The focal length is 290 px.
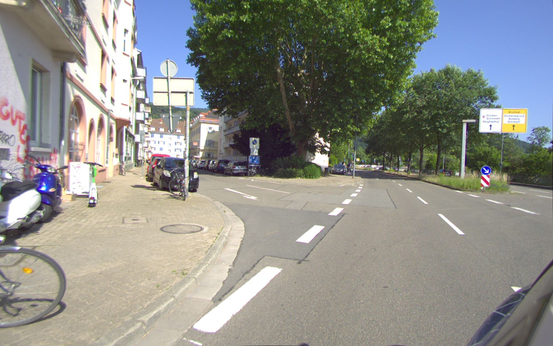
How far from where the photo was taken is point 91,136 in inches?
525

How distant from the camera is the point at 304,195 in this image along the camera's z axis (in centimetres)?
1313

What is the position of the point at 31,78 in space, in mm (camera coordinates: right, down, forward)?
(-5590, -2024, 6627)

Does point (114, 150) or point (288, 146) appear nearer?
point (114, 150)

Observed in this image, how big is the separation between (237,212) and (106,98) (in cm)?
1258

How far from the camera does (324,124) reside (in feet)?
92.0

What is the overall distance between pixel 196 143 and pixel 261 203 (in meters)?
66.3

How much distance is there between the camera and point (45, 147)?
780cm

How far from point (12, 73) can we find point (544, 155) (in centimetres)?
5517

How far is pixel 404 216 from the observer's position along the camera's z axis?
8.29m

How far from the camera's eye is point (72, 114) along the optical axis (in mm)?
10443

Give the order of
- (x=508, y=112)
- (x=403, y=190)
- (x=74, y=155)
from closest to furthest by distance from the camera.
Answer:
1. (x=74, y=155)
2. (x=403, y=190)
3. (x=508, y=112)

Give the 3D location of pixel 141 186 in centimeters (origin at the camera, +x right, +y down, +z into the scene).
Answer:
(-640, 80, 1390)

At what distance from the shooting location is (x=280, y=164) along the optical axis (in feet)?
92.0

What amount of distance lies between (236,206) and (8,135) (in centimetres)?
584

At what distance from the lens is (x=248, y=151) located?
32.1 metres

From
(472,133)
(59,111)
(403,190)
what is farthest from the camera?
(472,133)

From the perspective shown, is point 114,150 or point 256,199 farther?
point 114,150

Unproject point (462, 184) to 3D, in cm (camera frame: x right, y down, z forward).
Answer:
(1349, 99, 2029)

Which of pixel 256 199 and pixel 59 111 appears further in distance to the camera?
pixel 256 199

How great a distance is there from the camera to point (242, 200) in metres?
11.0

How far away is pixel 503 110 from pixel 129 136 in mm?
37779

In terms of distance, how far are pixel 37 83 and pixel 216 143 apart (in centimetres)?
7088
